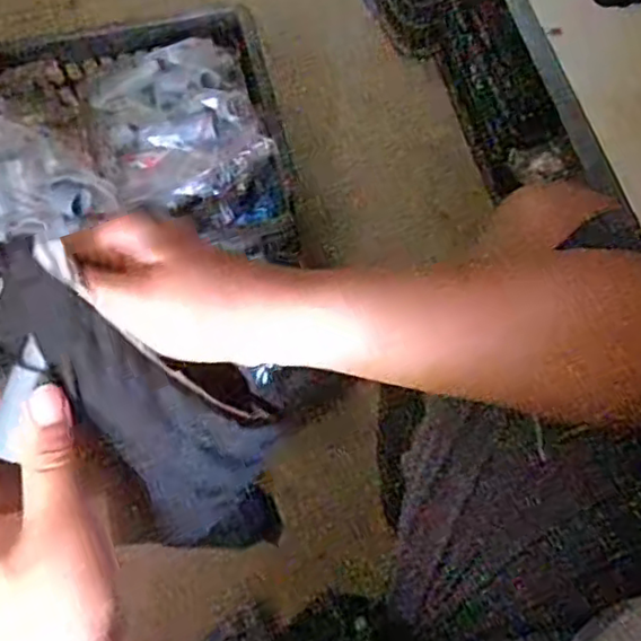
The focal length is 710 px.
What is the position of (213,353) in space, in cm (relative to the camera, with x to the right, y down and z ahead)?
(-5.2, 1.4, 36.4)

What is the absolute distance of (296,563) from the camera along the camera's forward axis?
1.750 ft

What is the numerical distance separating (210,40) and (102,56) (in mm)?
149

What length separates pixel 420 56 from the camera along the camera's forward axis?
1.125 metres

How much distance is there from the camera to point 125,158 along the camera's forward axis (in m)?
0.817

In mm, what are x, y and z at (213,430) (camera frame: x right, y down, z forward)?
(-52, 52, 368)

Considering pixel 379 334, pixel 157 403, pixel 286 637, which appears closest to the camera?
pixel 157 403

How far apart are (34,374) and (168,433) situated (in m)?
0.068

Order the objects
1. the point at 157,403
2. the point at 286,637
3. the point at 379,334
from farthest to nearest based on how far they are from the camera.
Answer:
the point at 286,637
the point at 379,334
the point at 157,403

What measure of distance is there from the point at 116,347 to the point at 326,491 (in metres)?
0.249

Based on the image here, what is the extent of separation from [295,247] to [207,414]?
447 millimetres

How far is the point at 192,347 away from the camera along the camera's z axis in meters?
0.356

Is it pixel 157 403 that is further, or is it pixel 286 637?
pixel 286 637

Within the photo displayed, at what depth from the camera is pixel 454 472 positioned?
19.66 inches

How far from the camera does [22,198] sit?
0.726m

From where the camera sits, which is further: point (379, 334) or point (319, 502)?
point (319, 502)

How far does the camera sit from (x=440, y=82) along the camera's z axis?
1148mm

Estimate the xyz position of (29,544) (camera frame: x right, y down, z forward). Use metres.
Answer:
(-0.121, 0.091, 0.323)

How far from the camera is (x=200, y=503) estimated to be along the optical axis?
392mm

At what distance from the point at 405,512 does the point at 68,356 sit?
0.908 ft

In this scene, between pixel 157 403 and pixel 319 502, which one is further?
pixel 319 502

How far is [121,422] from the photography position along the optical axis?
1.160 ft

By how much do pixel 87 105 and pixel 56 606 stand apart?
0.695 m
